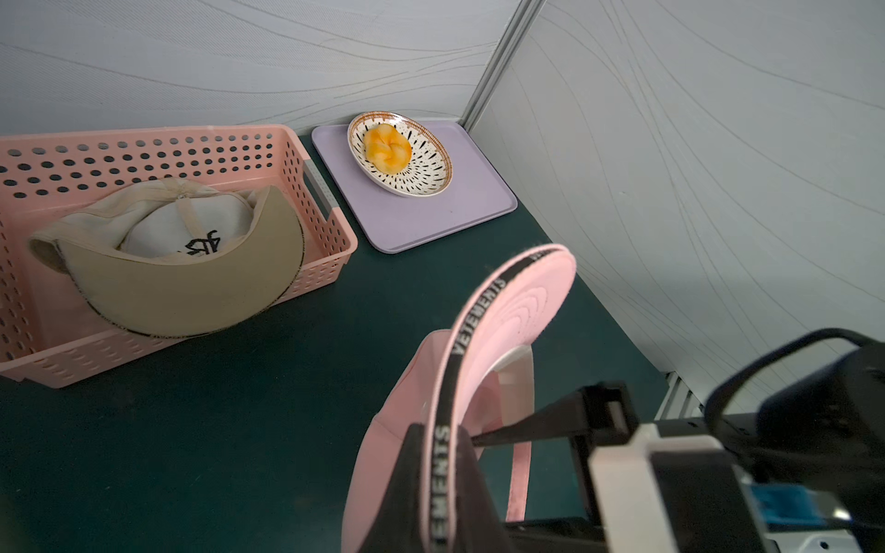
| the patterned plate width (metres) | 0.203 |
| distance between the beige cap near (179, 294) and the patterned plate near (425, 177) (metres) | 0.433 |
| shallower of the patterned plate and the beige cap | beige cap |
